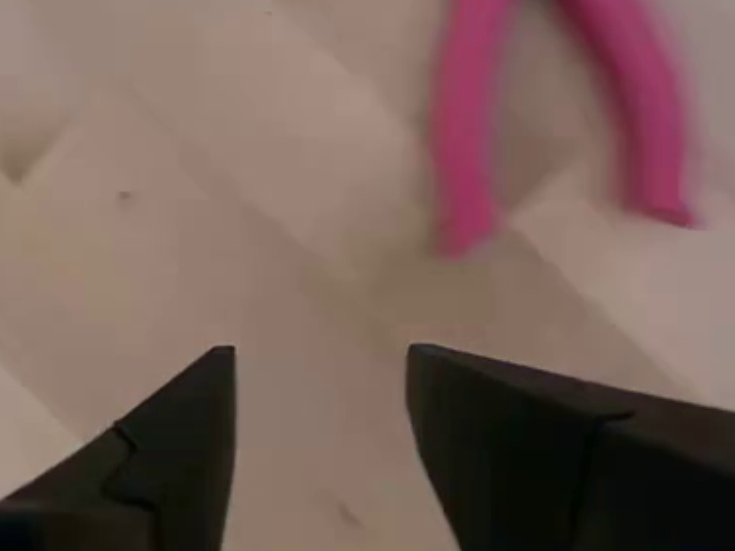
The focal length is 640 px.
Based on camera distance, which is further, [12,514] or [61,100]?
[61,100]

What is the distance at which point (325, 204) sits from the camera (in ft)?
0.602

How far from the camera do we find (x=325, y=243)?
18.5cm

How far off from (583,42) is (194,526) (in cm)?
16.0

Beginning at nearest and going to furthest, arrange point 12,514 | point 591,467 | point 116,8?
point 12,514 < point 591,467 < point 116,8

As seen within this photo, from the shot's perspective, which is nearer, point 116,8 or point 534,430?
point 534,430

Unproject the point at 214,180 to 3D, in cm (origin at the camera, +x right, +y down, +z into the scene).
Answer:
(-4.5, -2.8, 18.2)

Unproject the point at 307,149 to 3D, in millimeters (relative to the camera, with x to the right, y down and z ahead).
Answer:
(-18, -36, 182)

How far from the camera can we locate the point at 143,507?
5.6 cm

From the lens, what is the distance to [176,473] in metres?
0.065

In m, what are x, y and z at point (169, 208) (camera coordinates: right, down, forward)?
(-0.059, -0.020, 0.183)

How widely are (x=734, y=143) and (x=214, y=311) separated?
0.488 feet

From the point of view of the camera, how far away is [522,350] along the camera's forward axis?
0.189m

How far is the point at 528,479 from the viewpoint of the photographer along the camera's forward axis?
70mm

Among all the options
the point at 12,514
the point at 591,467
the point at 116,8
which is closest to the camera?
the point at 12,514

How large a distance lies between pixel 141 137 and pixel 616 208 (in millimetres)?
135

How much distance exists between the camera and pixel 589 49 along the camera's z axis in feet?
0.588

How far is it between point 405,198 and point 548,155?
4.0 centimetres

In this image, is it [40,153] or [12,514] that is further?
[40,153]

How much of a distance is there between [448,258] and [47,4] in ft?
0.459

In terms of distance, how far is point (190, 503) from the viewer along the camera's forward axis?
71 millimetres

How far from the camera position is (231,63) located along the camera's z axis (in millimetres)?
179

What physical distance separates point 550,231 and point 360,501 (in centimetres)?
9.6
